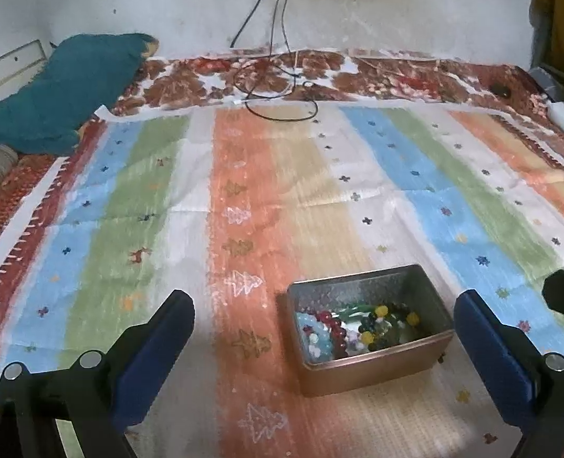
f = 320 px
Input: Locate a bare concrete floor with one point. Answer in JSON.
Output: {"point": null}
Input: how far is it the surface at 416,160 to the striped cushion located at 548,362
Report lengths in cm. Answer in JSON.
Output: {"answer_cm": null}
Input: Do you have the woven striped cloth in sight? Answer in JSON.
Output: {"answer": true}
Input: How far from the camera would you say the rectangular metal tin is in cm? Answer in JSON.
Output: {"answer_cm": 31.4}
